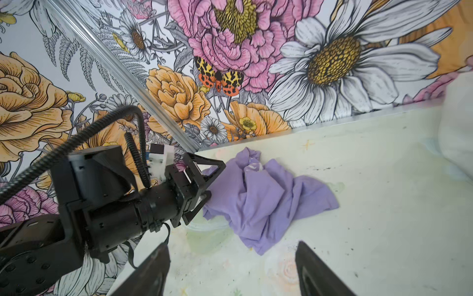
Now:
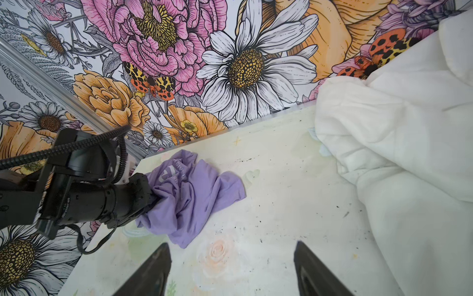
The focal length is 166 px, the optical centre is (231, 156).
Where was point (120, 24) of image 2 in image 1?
[199, 18]
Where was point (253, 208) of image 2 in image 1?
[339, 229]
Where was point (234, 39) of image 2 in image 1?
[327, 26]
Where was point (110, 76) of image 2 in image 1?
[180, 71]
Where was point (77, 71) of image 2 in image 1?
[152, 66]
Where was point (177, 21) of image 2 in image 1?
[260, 9]
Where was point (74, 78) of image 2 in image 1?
[148, 73]
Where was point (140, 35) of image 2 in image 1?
[217, 28]
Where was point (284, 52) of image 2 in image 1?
[395, 39]
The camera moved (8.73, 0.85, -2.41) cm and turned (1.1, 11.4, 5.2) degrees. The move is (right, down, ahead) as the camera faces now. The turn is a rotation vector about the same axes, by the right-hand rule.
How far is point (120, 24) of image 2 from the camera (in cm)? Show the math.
In image 1: (199, 18)
Lens distortion: small, but non-square pixels can throw off triangulation
Estimated depth ~ 40.2 cm
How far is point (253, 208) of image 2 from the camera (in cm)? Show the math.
In image 1: (339, 229)
Lens distortion: small, but non-square pixels can throw off triangulation
Estimated depth ~ 32.2 cm
